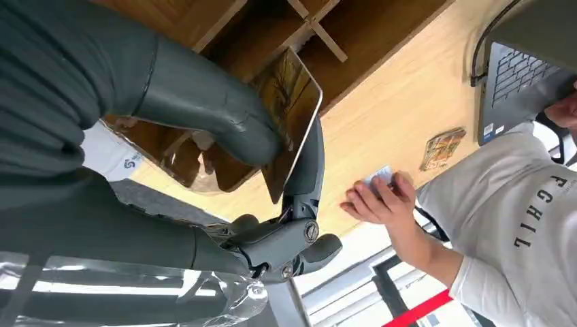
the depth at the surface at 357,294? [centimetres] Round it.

364 cm

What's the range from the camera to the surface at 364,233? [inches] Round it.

106 in

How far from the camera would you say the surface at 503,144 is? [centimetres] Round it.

79 cm

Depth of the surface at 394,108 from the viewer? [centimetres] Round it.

37 cm

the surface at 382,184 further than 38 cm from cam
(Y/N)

Y

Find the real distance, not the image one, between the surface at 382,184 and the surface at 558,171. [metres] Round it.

0.57 m

